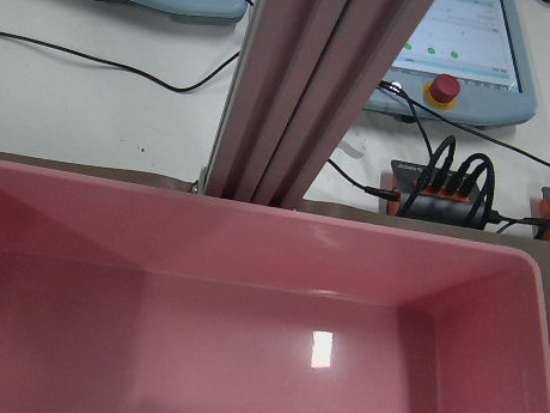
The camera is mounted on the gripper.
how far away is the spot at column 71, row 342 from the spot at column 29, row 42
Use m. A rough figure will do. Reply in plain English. The 3D distance between the spot at column 29, row 42 and the spot at column 71, row 342 comes to 0.35 m.
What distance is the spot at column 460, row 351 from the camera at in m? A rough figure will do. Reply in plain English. The range from the camera to the spot at column 460, row 351 is 0.37 m.
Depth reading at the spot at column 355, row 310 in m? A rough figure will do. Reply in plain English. The range from the camera to the spot at column 355, row 310 is 0.39 m.
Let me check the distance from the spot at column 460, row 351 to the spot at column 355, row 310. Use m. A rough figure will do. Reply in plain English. The distance separating the spot at column 460, row 351 and the spot at column 355, row 310 is roughly 0.07 m.
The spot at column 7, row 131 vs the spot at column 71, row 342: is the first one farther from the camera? yes
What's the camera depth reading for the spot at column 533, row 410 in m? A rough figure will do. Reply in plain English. The camera sees the spot at column 533, row 410 at a depth of 0.30 m.
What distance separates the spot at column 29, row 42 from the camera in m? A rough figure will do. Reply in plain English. The camera sees the spot at column 29, row 42 at a depth of 0.55 m.
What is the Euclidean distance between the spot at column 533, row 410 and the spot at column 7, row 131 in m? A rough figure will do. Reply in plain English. Measured point to point, the spot at column 533, row 410 and the spot at column 7, row 131 are 0.47 m apart.
